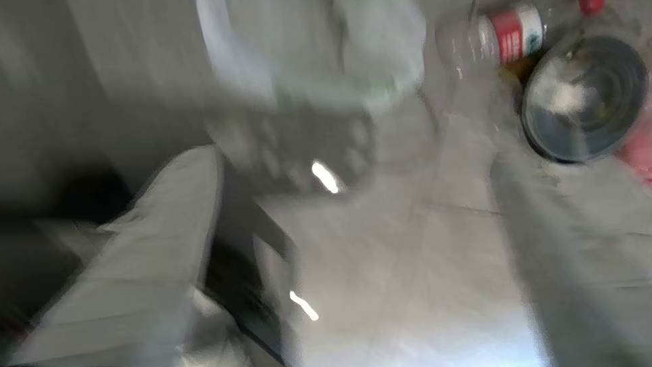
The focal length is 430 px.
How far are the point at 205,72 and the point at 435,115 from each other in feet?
1.15

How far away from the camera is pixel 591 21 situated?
22.95 inches

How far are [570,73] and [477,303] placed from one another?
1.397 feet

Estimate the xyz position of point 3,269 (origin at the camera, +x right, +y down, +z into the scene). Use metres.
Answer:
(-0.333, 0.088, 0.435)

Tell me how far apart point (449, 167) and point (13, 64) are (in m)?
0.67

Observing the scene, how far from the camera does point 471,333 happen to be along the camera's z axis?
814 millimetres

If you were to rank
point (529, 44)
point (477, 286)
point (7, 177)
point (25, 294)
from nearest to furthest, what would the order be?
point (25, 294) < point (529, 44) < point (7, 177) < point (477, 286)

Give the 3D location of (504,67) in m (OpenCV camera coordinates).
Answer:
(0.261, -0.169, 0.631)

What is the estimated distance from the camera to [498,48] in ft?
1.91

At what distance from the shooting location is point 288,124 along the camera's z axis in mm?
657

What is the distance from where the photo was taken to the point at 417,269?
2.484 ft

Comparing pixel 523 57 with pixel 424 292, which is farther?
pixel 424 292

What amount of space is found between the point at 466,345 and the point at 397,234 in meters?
0.28

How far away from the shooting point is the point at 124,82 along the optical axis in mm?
626

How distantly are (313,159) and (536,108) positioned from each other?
0.33m

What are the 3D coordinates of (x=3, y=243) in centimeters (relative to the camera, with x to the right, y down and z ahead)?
(-32.9, 6.1, 43.1)

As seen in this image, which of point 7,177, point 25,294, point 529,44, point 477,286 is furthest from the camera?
point 477,286

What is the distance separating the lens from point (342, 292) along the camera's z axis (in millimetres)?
766

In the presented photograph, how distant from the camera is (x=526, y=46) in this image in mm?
577

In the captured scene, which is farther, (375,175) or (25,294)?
(375,175)

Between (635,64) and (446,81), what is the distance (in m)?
0.24

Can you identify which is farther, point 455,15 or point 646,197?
point 646,197

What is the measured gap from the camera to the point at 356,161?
0.68m
